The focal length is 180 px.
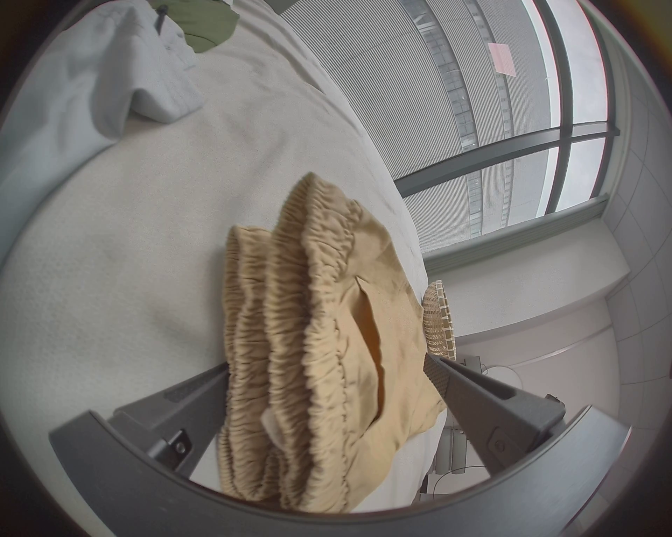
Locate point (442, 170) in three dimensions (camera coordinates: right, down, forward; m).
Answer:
(0.773, -0.714, 1.097)

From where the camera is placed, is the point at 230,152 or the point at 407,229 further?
the point at 407,229

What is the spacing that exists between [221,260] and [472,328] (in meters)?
2.097

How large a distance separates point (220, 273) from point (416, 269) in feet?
2.252

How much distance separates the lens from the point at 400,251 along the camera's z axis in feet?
1.524

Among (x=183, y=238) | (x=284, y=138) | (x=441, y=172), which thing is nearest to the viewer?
(x=183, y=238)

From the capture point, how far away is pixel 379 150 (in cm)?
107.9

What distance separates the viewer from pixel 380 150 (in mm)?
1080

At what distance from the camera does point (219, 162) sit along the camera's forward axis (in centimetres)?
8.7

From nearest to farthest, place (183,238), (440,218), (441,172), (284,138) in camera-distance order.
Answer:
(183,238) → (284,138) → (441,172) → (440,218)

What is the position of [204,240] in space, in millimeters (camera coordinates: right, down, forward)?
(-62, -14, 74)

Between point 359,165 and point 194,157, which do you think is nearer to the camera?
point 194,157

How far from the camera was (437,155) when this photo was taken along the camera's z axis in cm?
107.7

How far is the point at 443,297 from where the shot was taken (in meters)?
0.470

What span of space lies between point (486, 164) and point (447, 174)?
30.8 cm

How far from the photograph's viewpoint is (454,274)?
5.769ft

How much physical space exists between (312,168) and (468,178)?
1470 mm

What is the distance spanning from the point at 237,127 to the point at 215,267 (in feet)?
0.359

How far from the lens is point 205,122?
3.14 inches

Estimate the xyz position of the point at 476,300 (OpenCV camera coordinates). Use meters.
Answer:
(1.430, 0.319, 1.556)

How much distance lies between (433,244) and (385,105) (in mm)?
1325

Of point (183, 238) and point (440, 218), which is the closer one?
point (183, 238)

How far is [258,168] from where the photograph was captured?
4.47 inches
